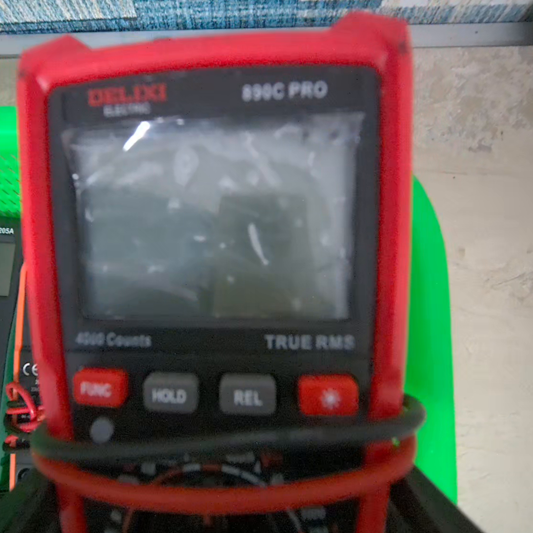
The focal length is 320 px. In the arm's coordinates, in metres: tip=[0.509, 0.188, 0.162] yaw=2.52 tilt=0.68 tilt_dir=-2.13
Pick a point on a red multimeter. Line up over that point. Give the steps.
Red multimeter: at (215, 159)
Going straight down, the gripper lands at: (225, 450)
Error right in the image: about -0.001 m
Error up in the image: about 0.063 m
Image right, in the arm's axes = (cos(yaw), sin(yaw)) = (cos(2.52), sin(2.52)) = (-0.813, 0.582)
Image up, in the arm's axes = (-sin(yaw), cos(yaw)) = (-0.582, -0.813)
Move = error right * image right + error up * image up = -0.001 * (-0.813, 0.582) + 0.063 * (-0.582, -0.813) = (-0.036, -0.052) m
Goal = tip + move = (0.509, 0.188) + (-0.036, -0.052) = (0.473, 0.136) m
Distance to move = sqrt((-0.036)^2 + (-0.052)^2) = 0.063 m
Lined up already (within 0.02 m)? 0.063 >= 0.02, so no
